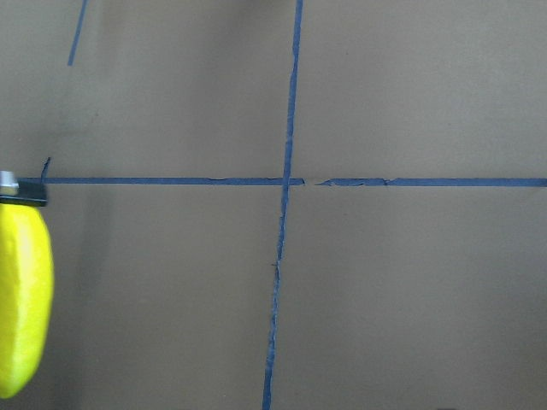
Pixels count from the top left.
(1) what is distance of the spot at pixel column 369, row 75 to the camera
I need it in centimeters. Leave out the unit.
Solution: 53
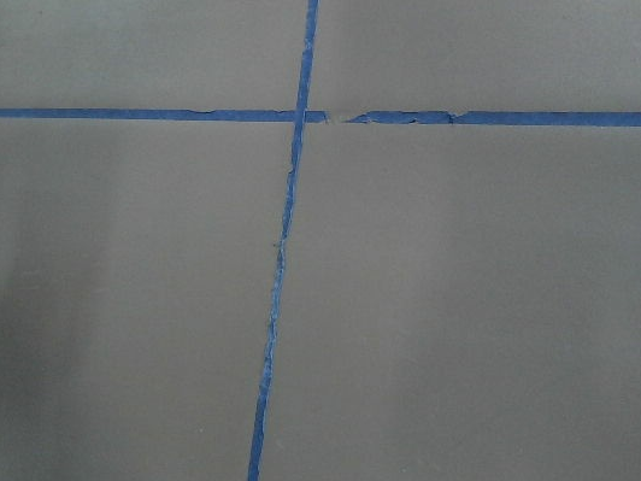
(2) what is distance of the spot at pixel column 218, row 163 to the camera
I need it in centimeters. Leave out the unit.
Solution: 49
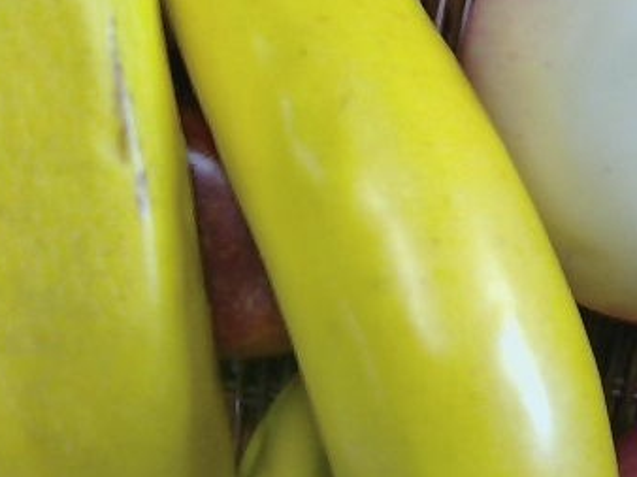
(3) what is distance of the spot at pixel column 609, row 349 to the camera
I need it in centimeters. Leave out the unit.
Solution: 21
